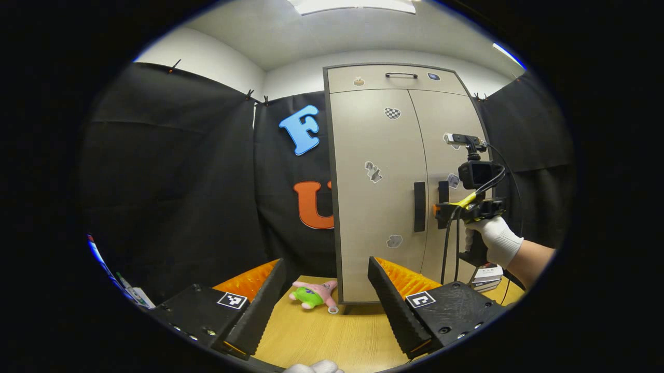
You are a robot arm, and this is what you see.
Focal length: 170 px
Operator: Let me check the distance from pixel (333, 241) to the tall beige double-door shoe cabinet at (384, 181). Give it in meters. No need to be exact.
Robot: Approximately 0.63 meters.
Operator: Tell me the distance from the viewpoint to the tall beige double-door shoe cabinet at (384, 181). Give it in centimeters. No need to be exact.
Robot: The tall beige double-door shoe cabinet at (384, 181) sits about 42 centimeters away.
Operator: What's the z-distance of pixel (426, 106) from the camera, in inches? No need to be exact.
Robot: Looks like 15 inches.
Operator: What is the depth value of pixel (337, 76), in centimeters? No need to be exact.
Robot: The depth is 43 centimeters.
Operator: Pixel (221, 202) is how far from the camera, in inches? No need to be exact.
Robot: Roughly 26 inches from the viewpoint.
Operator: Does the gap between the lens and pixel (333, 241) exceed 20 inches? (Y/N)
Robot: Y
